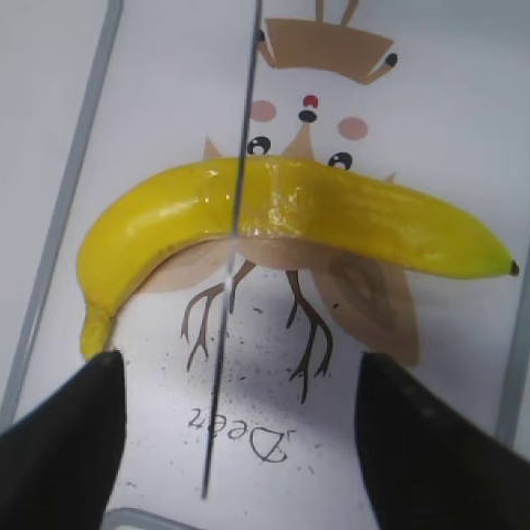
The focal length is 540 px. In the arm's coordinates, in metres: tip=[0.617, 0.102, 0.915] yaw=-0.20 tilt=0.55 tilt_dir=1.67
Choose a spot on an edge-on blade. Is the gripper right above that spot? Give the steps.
Edge-on blade: at (239, 197)
Where the gripper would land: (284, 368)
Gap right in the image ≈ -0.015 m
Gap up in the image ≈ 0.069 m
Image right, in the arm's axes = (cos(yaw), sin(yaw)) = (cos(-0.20), sin(-0.20)) = (0.980, -0.199)
Image up, in the arm's axes = (-sin(yaw), cos(yaw)) = (0.199, 0.980)
Move = gap right × image right + gap up × image up = -0.015 × (0.980, -0.199) + 0.069 × (0.199, 0.980) = (-0.001, 0.071) m
Goal = tip + move = (0.617, 0.102) + (-0.001, 0.071) = (0.616, 0.173) m
Distance to move = √((-0.001)² + 0.071²) = 0.071 m
Lined up (within 0.02 m)? 0.071 ≥ 0.02, so no
